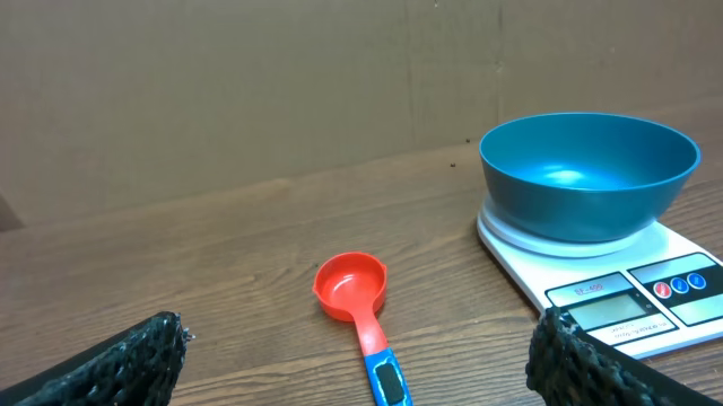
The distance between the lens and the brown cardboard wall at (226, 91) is 21.2 in.
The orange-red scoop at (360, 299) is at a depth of 12.9 in.
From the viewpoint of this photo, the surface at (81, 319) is 14.7 in away.
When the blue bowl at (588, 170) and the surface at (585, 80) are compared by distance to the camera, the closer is the blue bowl at (588, 170).
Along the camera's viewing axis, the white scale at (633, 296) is 10.8 in out.
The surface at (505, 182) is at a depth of 11.9 in.
